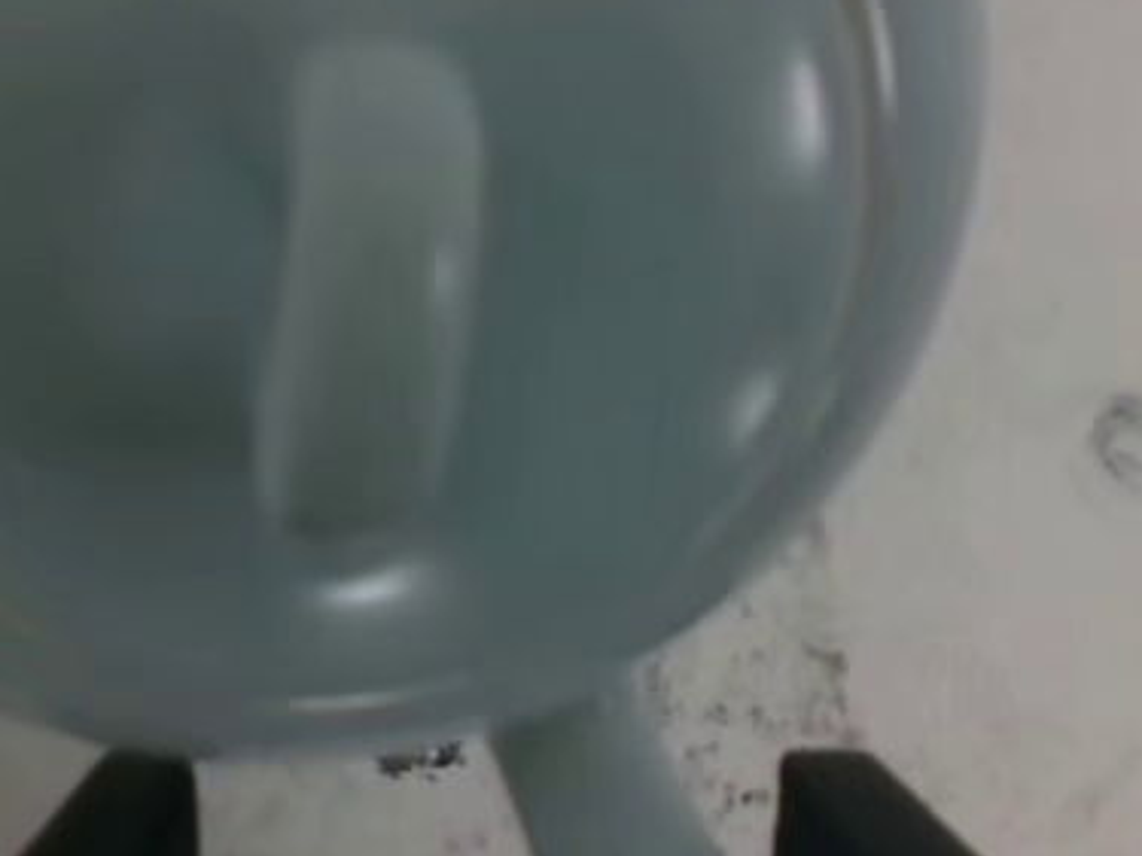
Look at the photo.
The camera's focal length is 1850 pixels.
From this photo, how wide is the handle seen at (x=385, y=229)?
Side to side, the width of the handle seen at (x=385, y=229) is about 0.6 inches.
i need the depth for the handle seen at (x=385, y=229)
The camera sees the handle seen at (x=385, y=229) at a depth of 5.5 inches.
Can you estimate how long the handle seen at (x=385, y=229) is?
A ruler laid along the handle seen at (x=385, y=229) would read about 1.5 inches.
